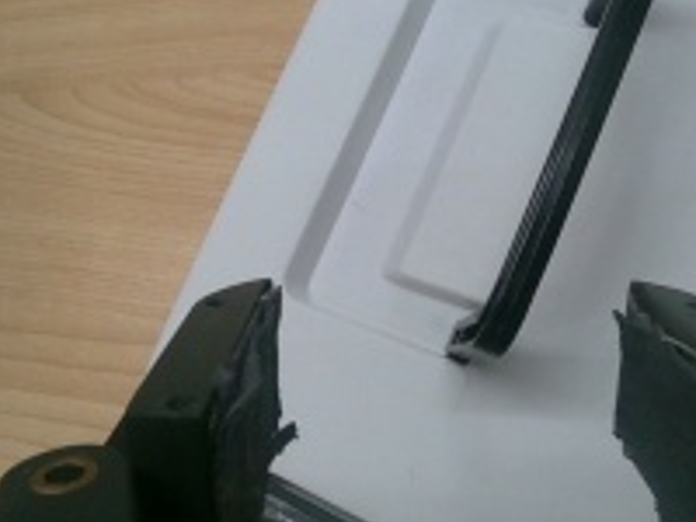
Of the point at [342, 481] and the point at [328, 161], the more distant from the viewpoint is the point at [328, 161].
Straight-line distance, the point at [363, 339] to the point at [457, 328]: 2.8 cm.
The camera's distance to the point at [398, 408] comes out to 18.8 cm.
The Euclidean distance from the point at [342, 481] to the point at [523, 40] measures 12.9 cm.
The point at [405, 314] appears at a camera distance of 19.9 cm.
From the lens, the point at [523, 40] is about 21.0 cm away.
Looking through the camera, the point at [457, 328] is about 18.3 cm away.
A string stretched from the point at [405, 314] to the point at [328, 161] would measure 5.2 cm.
